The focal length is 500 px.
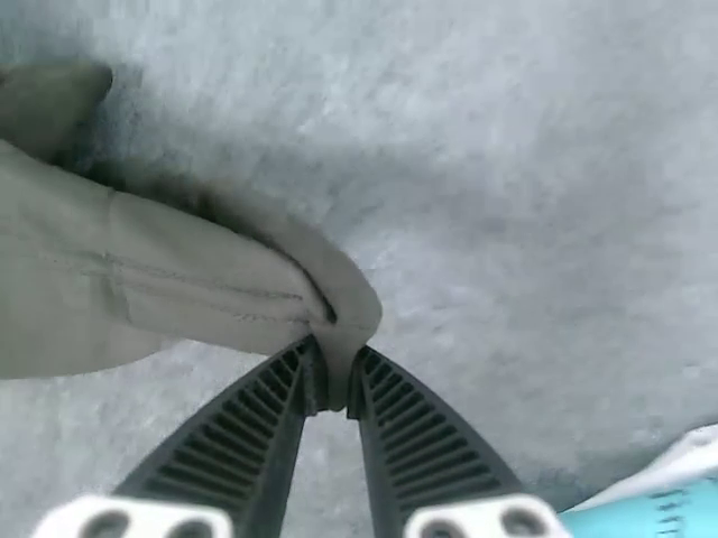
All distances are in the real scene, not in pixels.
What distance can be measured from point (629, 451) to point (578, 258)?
4.47 inches

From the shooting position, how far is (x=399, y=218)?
25.1 cm

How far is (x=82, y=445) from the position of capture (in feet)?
0.792

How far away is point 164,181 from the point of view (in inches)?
9.20

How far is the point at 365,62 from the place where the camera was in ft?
0.787

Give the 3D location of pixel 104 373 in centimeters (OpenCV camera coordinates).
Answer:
(-12.5, 4.9, 24.0)

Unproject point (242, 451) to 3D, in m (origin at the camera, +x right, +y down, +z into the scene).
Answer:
(-0.023, 0.033, 0.091)

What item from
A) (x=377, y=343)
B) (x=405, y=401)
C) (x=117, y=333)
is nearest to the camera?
(x=405, y=401)

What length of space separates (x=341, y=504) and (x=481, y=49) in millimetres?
239

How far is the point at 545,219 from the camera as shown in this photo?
0.261 metres

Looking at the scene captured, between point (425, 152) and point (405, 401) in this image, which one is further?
point (425, 152)

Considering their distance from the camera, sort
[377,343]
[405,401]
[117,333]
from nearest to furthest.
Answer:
1. [405,401]
2. [117,333]
3. [377,343]

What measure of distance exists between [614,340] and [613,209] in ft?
0.231

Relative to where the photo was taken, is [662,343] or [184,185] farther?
[662,343]

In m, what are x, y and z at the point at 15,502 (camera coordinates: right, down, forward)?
(-0.169, 0.112, 0.239)

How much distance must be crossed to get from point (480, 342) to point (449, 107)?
0.394 ft

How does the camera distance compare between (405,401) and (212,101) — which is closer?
(405,401)

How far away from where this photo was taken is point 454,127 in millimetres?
249

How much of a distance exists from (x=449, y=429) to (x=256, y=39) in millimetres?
203

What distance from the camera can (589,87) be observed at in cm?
25.6

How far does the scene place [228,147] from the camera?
0.236 meters

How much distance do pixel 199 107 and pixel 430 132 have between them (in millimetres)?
109

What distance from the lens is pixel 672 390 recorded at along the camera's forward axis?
282 mm
